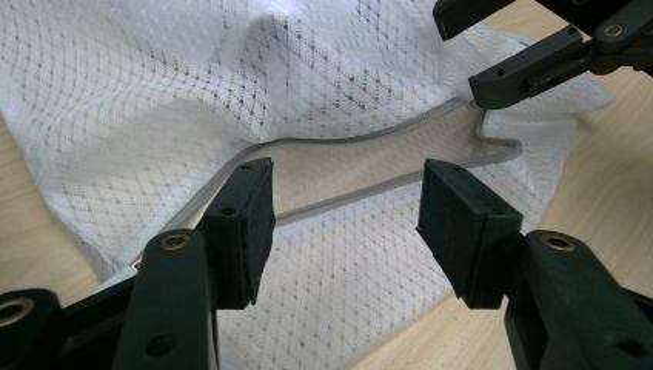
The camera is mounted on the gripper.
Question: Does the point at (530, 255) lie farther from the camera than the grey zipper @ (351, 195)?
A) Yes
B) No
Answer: B

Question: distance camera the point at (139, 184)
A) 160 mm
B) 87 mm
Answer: A

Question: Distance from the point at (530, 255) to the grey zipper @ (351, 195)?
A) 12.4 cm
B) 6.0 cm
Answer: A

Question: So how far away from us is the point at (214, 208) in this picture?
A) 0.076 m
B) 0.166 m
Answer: A

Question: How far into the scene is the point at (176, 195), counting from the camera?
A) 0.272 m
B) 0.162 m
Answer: B

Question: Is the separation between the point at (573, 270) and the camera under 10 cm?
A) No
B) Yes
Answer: B

